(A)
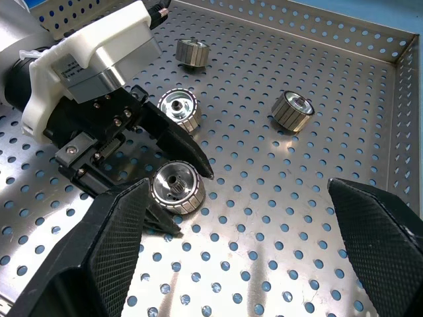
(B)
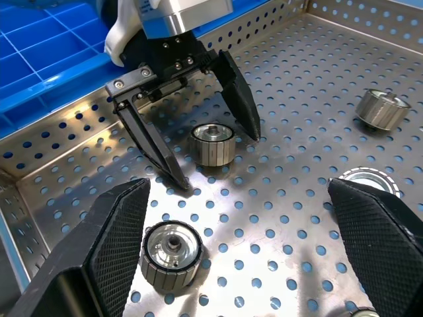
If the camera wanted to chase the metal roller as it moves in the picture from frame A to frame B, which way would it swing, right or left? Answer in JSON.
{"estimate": "left"}
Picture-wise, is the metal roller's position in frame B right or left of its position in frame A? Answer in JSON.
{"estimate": "left"}
